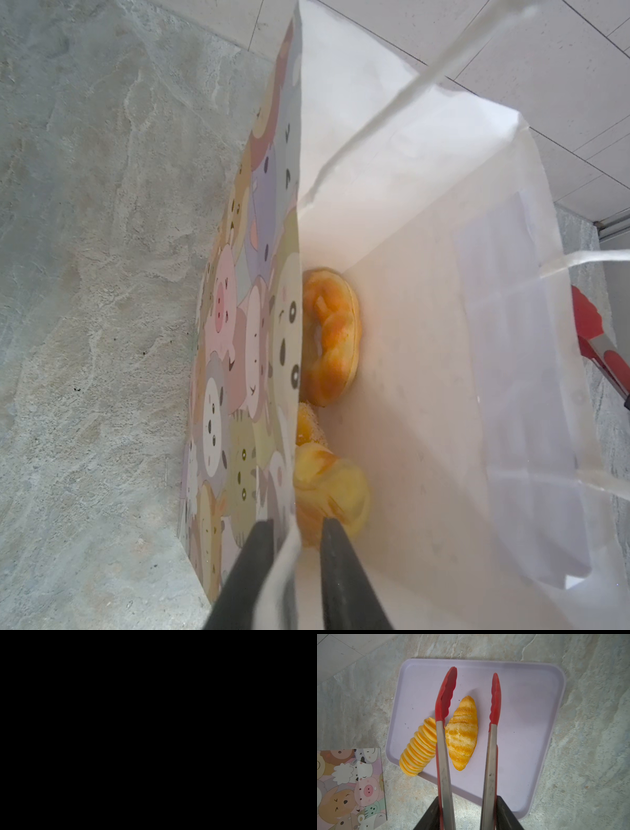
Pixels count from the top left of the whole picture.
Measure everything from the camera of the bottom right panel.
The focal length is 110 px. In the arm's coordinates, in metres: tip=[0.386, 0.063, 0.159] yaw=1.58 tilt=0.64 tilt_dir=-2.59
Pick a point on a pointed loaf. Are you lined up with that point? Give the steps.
Pointed loaf: pixel (462, 735)
Where the gripper would land if lowered straight down: (490, 770)
Offset right in the image ≈ -0.042 m
Offset up in the image ≈ 0.064 m
Image right, in the arm's axes = (cos(yaw), sin(yaw)) = (cos(1.58), sin(1.58)) = (-0.009, 1.000)
Image up, in the arm's axes = (-sin(yaw), cos(yaw)) = (-1.000, -0.009)
Move = offset right * image right + offset up * image up = -0.042 * (-0.009, 1.000) + 0.064 * (-1.000, -0.009) = (-0.064, -0.043) m
Goal = tip + move = (0.386, 0.063) + (-0.064, -0.043) = (0.322, 0.020) m
Length of the move = sqrt((-0.064)^2 + (-0.043)^2) = 0.077 m
Lined up (within 0.02 m)? 0.077 >= 0.02, so no
